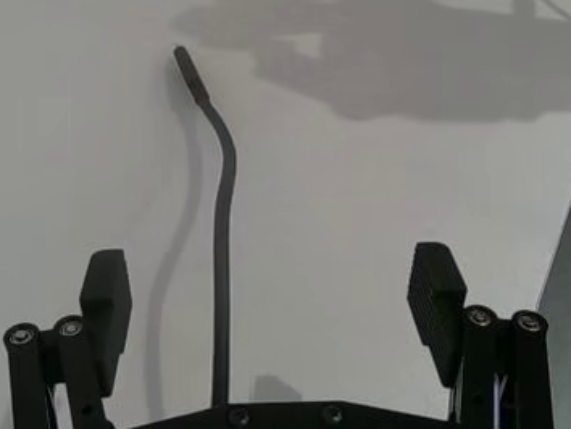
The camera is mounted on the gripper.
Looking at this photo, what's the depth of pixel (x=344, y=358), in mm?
Maybe 252 mm.
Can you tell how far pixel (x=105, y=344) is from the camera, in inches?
Roughly 5.7 in.
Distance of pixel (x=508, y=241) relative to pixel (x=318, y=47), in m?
approx 0.140 m
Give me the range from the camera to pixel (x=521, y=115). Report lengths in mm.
Looks like 327 mm.
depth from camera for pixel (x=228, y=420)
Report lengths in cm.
The camera is 10.9 cm from pixel (x=228, y=420).
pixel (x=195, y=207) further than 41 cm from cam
No.
